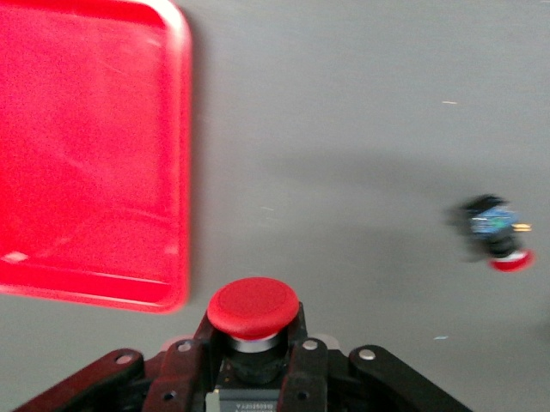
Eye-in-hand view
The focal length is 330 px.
Question: What's the grasp width for the red-capped button at (x=253, y=307)? Answer in cm. Answer in JSON.
Answer: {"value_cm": 3.8}

